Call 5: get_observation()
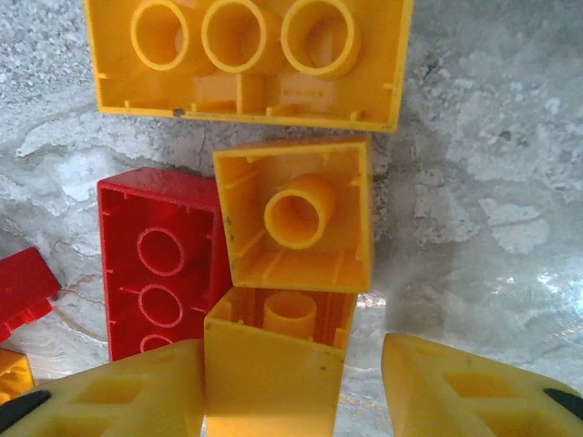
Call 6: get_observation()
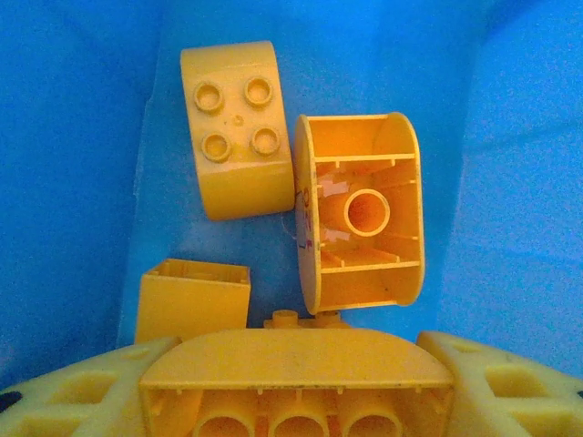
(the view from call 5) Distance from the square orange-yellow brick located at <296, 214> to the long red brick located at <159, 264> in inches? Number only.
1.5
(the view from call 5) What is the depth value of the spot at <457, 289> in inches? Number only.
3.7
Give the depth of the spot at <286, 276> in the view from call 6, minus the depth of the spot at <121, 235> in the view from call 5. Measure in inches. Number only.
1.9
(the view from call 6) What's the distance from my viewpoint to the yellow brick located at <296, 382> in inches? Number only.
2.7
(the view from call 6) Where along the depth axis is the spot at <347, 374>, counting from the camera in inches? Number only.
2.8
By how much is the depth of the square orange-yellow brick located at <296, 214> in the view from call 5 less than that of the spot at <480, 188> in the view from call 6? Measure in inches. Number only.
2.3
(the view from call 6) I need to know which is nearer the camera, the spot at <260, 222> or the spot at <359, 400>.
spot at <359, 400>
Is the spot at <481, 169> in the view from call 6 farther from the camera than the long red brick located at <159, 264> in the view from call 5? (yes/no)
Yes
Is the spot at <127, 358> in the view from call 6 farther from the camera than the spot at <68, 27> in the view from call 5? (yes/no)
No
